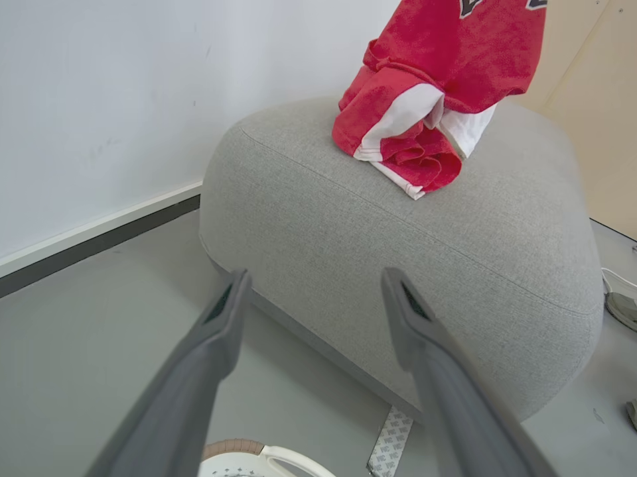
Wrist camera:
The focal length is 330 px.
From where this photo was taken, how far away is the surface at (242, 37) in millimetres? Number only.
661

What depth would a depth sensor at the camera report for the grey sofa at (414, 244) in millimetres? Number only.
369

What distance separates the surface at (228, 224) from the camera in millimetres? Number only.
480

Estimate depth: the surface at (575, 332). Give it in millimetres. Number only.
337

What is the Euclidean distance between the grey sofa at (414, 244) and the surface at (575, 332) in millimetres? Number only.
191

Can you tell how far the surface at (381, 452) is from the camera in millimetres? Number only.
480

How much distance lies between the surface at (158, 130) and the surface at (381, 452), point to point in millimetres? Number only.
679

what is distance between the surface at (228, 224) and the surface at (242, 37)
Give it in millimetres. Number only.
429

